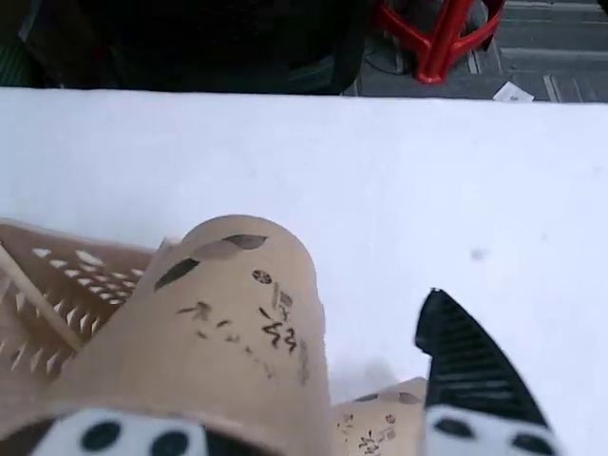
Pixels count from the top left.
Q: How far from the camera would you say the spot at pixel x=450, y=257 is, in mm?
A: 341 millimetres.
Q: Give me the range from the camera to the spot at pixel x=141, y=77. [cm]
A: 66.3 centimetres.
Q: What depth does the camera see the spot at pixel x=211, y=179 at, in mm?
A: 358 millimetres.
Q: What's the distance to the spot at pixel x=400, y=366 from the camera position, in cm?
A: 30.8 centimetres.
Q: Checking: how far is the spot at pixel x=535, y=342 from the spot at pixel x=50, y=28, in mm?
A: 1194 millimetres.
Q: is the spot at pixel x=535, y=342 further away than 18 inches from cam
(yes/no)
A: No.
